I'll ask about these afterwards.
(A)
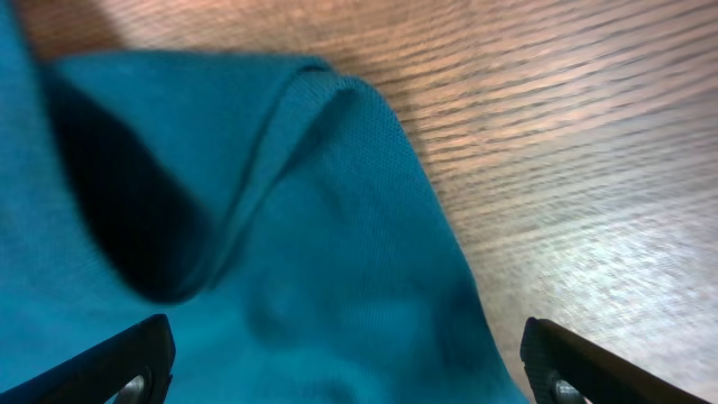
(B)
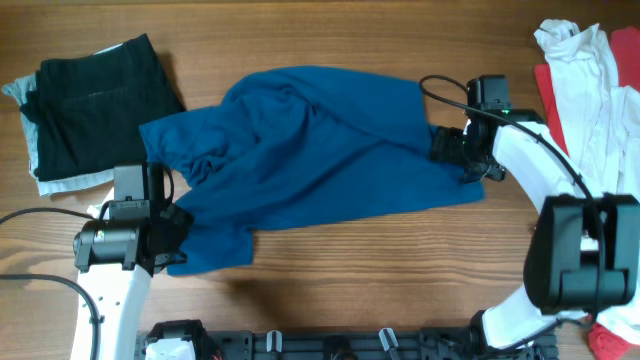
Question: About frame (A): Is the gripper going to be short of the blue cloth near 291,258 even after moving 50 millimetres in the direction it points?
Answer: no

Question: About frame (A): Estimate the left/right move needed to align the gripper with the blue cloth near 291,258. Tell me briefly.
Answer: Estimate: 22 millimetres to the left.

